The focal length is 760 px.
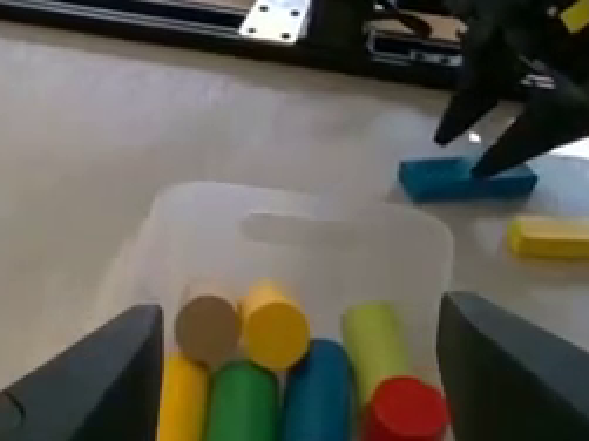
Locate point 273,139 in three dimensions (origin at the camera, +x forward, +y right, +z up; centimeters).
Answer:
(56.5, -1.7, 6.0)

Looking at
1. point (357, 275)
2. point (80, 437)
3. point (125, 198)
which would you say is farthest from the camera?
point (125, 198)

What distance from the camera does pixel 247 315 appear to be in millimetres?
333

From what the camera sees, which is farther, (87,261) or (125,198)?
(125,198)

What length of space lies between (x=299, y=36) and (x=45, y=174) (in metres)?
0.28

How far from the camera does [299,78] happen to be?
0.65m

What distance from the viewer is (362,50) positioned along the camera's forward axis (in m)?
0.66

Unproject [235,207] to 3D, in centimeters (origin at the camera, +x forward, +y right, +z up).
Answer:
(36.2, -2.9, 0.6)

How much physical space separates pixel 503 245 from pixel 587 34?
0.14m

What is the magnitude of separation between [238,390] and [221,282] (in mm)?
55

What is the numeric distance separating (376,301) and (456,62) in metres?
0.34

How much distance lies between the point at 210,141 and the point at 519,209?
21.9 centimetres

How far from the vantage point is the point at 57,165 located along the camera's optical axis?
0.50 meters

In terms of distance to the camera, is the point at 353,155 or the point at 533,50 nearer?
the point at 533,50

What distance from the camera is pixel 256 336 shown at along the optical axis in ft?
1.09

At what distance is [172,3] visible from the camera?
71.8 centimetres

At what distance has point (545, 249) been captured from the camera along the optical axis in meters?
0.49

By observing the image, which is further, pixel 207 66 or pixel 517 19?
pixel 207 66

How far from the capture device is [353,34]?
653 millimetres

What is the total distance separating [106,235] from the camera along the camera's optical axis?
17.77 inches

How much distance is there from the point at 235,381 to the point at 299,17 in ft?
1.50

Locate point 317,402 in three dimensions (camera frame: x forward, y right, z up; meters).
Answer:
(0.325, 0.009, -0.076)

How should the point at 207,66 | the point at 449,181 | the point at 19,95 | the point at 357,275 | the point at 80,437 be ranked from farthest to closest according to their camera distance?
the point at 207,66, the point at 19,95, the point at 449,181, the point at 357,275, the point at 80,437
